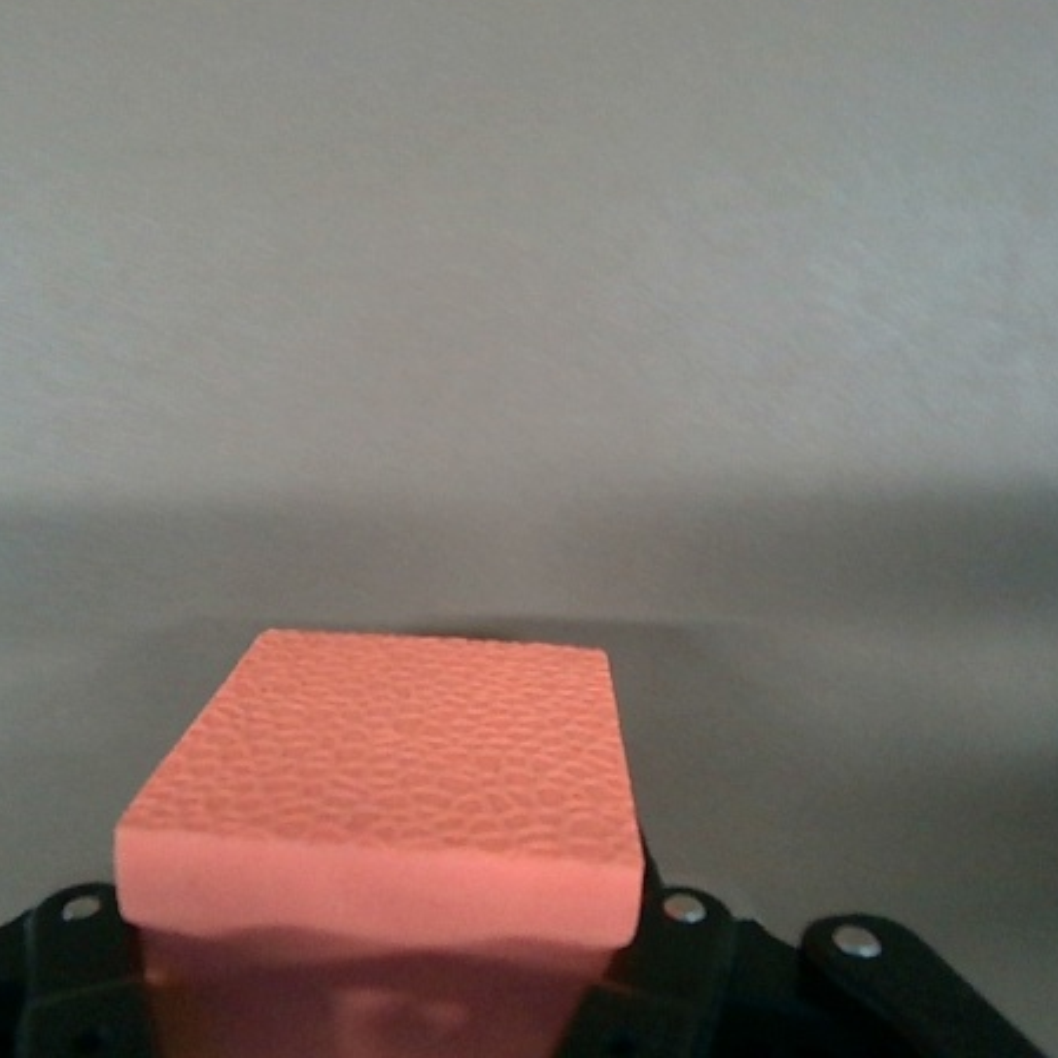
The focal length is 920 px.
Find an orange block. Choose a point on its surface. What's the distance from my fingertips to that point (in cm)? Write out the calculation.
Where the fingertips would meet: pixel (416, 847), depth ≈ 16.4 cm
Orange block: pixel (389, 792), depth ≈ 11.5 cm
Forward = object depth - fingertip depth = 11.5 - 16.4 = -4.9 cm
Right of the fingertips ≈ 0.0 cm
Down from the fingertips ≈ -2.6 cm
Straight-line distance = √(forward² + right² + down²) = √((-4.9)² + 0.0² + (-2.6)²) = 5.5 cm
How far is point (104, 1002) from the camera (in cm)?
8.8
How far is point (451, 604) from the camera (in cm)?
20.0
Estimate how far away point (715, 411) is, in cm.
19.5
